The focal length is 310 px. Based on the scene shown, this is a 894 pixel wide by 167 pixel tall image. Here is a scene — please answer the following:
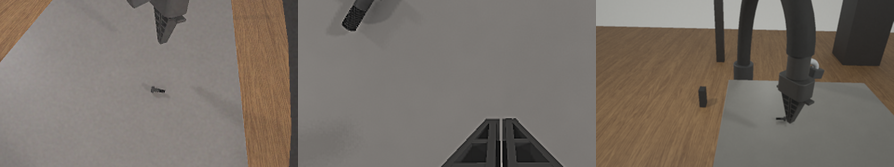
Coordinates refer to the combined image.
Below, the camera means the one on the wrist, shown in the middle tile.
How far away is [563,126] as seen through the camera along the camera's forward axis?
18.0cm

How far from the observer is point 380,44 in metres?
0.184

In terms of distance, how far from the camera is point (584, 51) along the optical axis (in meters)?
0.164

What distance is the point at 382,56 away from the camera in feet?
0.612

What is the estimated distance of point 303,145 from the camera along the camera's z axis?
8.47 inches
